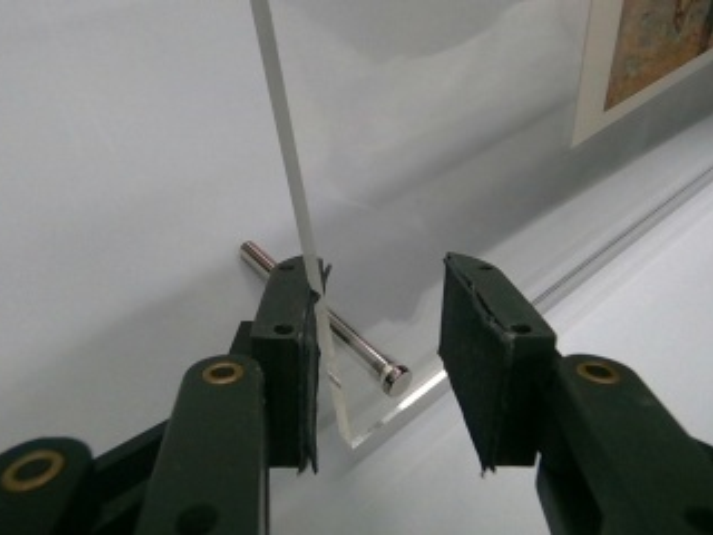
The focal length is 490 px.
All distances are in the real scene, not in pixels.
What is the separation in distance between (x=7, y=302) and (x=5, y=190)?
4.1 centimetres

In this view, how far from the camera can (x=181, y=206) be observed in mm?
156

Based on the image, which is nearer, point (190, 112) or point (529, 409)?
point (529, 409)

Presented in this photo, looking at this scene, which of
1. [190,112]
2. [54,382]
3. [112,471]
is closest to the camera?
[112,471]

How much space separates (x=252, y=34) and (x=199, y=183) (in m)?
0.091

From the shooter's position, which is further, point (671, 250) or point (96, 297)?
point (671, 250)

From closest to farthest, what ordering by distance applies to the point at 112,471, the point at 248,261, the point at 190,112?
the point at 112,471 → the point at 248,261 → the point at 190,112

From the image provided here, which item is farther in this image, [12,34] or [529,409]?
[12,34]

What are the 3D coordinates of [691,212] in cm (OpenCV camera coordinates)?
(14.0, -2.3, 20.8)

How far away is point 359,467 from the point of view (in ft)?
0.407

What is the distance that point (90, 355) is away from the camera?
0.125m

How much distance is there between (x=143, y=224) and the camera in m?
0.150

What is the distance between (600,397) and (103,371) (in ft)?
0.377

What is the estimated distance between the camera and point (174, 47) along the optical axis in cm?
19.8

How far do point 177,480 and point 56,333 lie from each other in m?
0.098

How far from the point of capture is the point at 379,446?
0.414ft

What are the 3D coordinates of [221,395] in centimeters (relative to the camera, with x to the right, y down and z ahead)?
(-1.8, 1.7, 6.4)

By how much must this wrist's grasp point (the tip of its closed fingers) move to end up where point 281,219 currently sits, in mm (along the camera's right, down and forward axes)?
(-29, -24, 48)

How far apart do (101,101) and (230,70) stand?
5.2 cm

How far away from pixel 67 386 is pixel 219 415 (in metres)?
0.083

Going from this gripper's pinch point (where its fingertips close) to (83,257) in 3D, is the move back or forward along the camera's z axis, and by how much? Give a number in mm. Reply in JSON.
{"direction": "forward", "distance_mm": 26}

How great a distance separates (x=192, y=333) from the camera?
13.4 centimetres

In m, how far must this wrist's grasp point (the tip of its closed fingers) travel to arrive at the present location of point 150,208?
0.086

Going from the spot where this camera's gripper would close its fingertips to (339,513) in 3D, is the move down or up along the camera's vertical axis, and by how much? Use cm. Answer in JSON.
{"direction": "down", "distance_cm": 5.2}

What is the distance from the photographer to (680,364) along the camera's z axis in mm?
163

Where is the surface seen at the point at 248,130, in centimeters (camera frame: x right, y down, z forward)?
(-4.1, -5.2, 18.1)

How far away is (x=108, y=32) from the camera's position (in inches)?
7.71
